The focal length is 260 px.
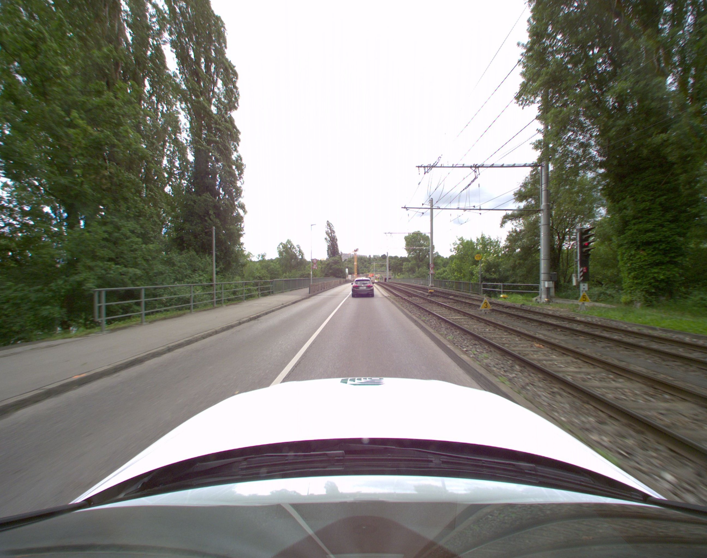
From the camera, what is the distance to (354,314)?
11.3 meters

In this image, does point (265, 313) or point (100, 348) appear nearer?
point (100, 348)

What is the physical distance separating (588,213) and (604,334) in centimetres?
1415

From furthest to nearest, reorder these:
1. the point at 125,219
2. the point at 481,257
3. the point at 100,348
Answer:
the point at 481,257, the point at 125,219, the point at 100,348

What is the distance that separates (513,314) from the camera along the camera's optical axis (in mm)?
10711

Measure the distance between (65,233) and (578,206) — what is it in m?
27.6

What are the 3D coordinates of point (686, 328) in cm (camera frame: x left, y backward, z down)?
(-894, -721, 137)

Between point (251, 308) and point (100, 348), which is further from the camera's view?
point (251, 308)

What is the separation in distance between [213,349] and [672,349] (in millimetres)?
10643

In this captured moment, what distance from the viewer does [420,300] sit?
59.8 ft

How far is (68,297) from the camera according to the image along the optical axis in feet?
34.3

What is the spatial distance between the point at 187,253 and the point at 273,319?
37.3 feet

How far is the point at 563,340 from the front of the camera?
22.0 feet

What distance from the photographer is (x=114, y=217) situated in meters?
11.0

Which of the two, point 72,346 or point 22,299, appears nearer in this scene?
point 72,346

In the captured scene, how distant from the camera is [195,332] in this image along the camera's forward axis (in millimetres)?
7428

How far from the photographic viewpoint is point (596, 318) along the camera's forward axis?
940 centimetres

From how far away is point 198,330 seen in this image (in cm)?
767

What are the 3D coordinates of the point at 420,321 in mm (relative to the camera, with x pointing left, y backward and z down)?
(-1990, -8471, 1381)

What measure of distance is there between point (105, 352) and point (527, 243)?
2157 centimetres

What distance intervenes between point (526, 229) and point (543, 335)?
1436cm

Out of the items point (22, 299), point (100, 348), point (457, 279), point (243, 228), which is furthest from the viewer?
point (457, 279)

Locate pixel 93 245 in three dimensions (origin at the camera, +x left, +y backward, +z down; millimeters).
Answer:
(9008, -8992, -1088)
